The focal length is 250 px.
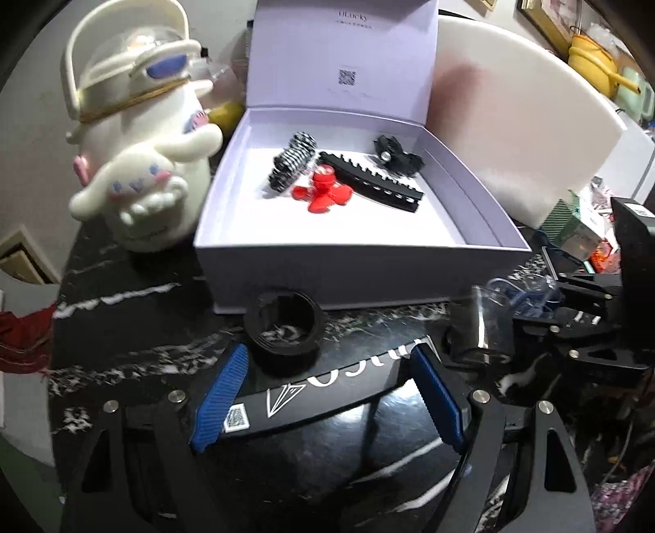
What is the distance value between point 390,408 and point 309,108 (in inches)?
11.79

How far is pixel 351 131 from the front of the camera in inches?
10.71

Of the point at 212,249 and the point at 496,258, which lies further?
the point at 496,258

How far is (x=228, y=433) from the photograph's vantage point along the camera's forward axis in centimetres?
8.9

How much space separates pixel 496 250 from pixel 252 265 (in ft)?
0.49

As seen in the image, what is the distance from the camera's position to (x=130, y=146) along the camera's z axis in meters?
0.09

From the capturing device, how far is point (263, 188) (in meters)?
0.23

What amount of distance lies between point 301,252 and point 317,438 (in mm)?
97

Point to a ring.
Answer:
[285, 328]

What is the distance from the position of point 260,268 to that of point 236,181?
0.351 ft

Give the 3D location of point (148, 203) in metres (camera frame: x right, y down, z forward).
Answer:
(-0.099, -0.041, 0.109)

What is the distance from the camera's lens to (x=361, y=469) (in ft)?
0.34

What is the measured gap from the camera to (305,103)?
23.8cm

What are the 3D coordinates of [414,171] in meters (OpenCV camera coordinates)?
(0.105, -0.125, 0.269)

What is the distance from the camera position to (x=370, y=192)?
0.23 meters

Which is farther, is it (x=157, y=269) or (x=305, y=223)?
(x=305, y=223)

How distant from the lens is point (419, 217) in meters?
0.23

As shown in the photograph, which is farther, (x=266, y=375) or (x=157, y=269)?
(x=157, y=269)
